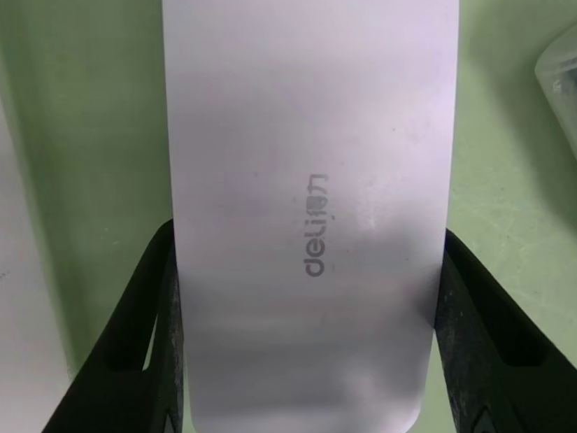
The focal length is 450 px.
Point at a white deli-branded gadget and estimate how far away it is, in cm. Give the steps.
Position in the image: (310, 74)
Opposite edges: (175, 223), (445, 223)
Apparent size = 445 − 175 = 270 px
Real size ≈ 6.6 cm
Depth = focal length × real size ÷ apparent size = 450 × 6.6 ÷ 270 = 11.0 cm
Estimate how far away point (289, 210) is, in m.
0.11
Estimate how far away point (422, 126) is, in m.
0.10
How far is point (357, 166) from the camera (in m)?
0.11
